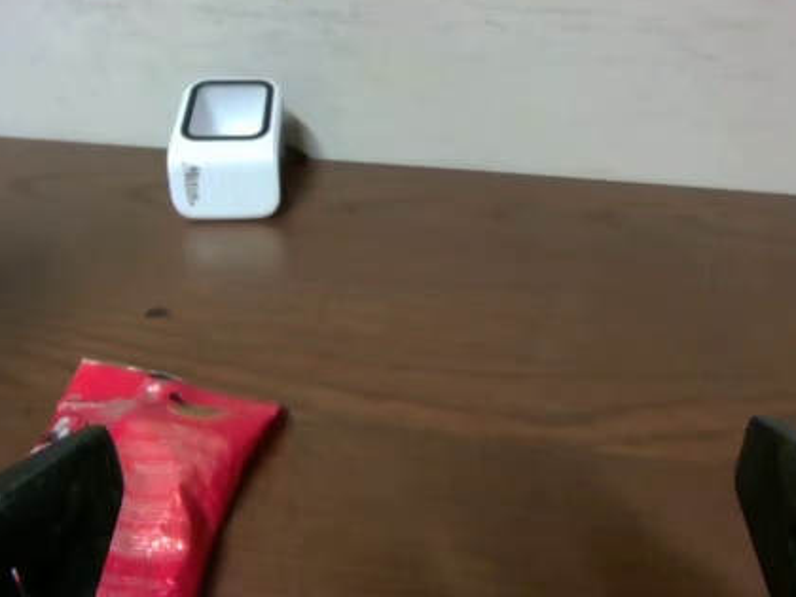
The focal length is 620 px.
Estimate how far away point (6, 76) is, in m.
0.623
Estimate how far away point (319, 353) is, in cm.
36.6
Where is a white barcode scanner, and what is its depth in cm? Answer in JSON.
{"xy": [224, 148], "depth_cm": 47.9}
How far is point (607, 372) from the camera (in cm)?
35.6
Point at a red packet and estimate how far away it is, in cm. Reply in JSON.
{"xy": [186, 429], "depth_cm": 27.1}
